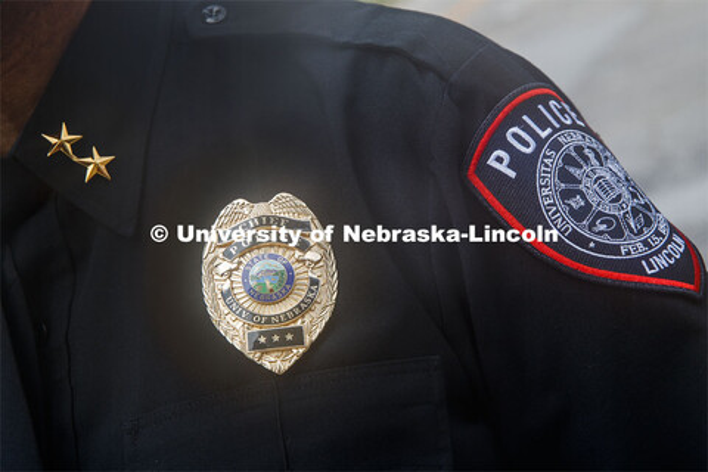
I'm curious how long the embroidered police patch at x=575, y=196 is.

About 11.6 centimetres.

Edge to edge, how wide is the gold police badge?

About 5.6 centimetres.

